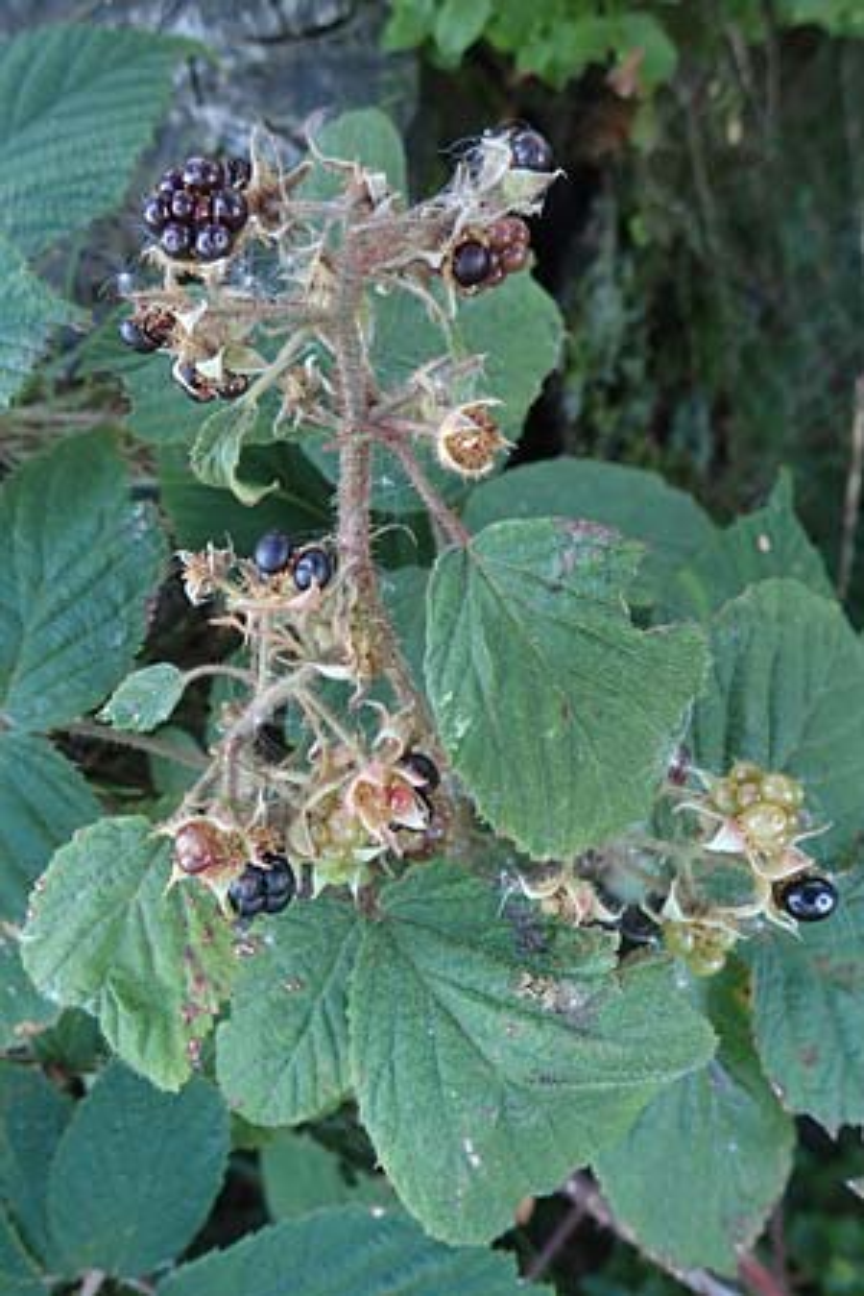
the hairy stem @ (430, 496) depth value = 0.37 m
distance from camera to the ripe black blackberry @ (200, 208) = 0.35 m
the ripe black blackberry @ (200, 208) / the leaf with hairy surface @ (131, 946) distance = 0.11 m
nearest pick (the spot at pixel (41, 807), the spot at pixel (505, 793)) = the spot at pixel (505, 793)
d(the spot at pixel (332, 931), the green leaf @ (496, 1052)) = 0.03 m
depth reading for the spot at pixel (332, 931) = 0.41 m
